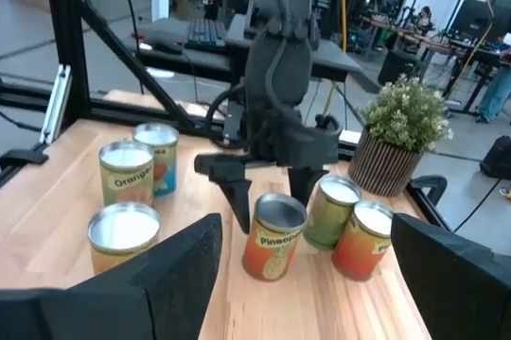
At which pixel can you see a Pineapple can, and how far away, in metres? (x=276, y=235), 0.359 m
